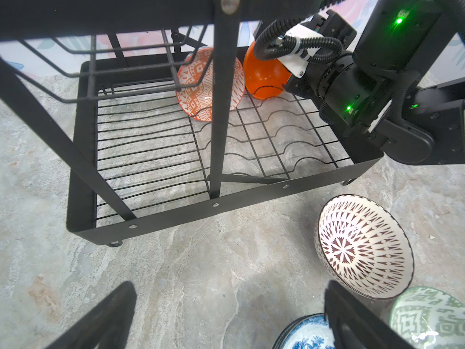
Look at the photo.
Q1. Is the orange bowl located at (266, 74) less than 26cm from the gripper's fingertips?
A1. No.

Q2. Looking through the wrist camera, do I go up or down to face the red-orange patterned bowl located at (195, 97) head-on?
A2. Up.

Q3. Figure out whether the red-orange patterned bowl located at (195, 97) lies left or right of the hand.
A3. Left.

